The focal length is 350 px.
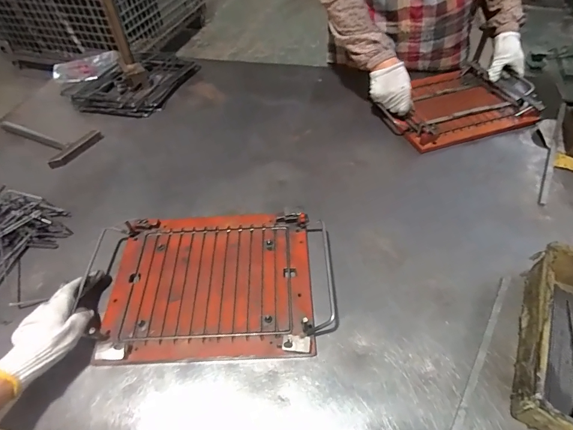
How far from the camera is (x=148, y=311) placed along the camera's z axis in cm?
51.2

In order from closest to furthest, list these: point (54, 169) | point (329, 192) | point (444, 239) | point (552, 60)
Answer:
point (444, 239), point (329, 192), point (54, 169), point (552, 60)

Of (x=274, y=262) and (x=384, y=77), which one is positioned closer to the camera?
(x=274, y=262)

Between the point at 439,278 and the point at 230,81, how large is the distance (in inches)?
29.56

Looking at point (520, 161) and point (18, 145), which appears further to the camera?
point (18, 145)

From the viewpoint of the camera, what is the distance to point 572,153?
2.236 feet

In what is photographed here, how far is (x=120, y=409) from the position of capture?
0.445 meters

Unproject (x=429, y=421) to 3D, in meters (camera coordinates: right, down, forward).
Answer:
(0.172, 0.248, 0.419)

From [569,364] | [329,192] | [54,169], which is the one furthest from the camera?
[54,169]

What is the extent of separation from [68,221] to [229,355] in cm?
41.6

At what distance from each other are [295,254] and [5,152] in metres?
0.723

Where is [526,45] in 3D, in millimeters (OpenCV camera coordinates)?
(1544, -1090, 2243)

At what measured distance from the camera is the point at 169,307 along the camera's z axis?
516 mm

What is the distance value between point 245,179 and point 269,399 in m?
0.410

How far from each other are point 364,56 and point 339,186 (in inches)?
11.52

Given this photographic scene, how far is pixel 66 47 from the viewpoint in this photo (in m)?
2.278

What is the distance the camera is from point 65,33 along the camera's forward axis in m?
2.156

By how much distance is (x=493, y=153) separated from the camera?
71.2 cm

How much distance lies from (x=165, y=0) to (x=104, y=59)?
1.713 metres

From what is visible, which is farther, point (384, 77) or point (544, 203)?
point (384, 77)

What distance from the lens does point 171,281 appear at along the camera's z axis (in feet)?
1.777

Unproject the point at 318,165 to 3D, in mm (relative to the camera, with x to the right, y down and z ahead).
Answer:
(67, -102, 716)

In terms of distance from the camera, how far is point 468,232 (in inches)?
23.02
